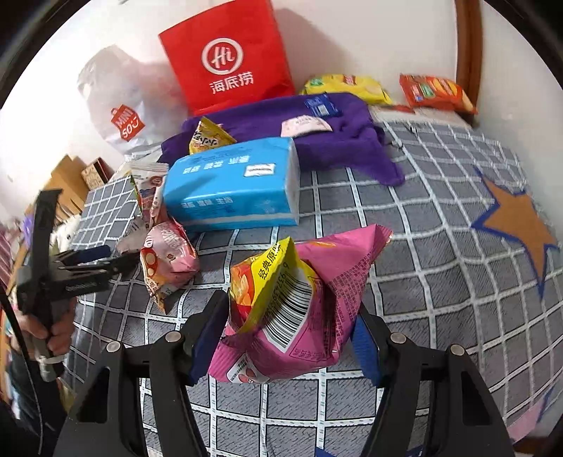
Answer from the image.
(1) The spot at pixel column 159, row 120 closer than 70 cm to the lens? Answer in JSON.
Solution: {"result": true}
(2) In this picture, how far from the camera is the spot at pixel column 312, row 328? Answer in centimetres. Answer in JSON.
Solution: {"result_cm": 8}
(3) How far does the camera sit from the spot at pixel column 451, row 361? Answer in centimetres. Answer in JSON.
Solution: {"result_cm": 5}
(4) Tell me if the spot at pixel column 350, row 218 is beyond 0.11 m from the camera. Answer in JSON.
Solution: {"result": true}
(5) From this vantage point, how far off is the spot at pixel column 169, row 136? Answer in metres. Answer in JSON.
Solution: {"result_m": 0.43}
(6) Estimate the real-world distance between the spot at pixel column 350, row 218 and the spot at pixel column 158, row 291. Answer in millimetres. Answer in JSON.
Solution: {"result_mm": 194}
